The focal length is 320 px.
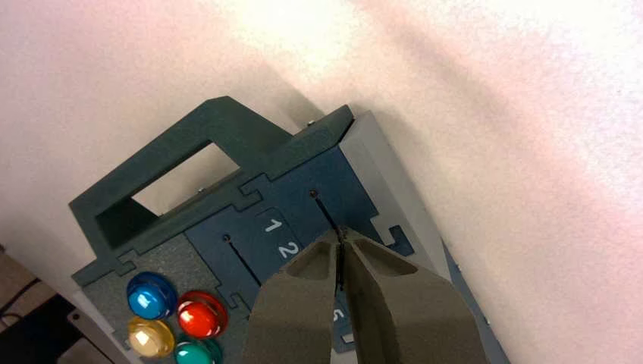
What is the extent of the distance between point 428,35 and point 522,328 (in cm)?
23.5

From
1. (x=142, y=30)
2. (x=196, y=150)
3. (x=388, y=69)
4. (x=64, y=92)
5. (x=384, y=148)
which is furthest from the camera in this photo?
(x=64, y=92)

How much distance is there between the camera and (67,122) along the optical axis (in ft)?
0.901

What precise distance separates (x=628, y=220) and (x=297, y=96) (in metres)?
0.237

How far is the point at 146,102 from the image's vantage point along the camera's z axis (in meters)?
0.253

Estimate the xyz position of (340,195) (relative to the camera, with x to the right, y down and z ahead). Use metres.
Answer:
(0.009, 0.007, 0.150)

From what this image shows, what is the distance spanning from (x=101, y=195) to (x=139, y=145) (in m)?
0.100

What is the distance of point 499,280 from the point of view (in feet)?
0.801

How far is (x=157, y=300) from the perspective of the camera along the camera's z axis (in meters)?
0.189

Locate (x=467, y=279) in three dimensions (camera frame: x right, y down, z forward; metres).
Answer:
(0.115, 0.078, 0.250)

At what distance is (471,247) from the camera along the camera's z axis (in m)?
0.240

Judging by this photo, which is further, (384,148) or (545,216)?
(545,216)

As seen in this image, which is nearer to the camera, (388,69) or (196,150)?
(196,150)

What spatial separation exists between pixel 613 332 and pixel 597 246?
2.97 inches

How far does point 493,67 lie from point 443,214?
0.104 m

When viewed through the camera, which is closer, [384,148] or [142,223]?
[384,148]

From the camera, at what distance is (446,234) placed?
24.0 centimetres

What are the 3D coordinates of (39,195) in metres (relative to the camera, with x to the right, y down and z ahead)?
(-0.272, 0.015, 0.310)

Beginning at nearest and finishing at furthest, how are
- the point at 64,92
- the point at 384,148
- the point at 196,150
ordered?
the point at 196,150
the point at 384,148
the point at 64,92

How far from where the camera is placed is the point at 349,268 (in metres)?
0.117

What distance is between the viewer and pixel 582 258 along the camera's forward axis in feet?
0.741

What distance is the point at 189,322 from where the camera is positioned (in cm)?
18.8

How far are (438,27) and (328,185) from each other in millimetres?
127
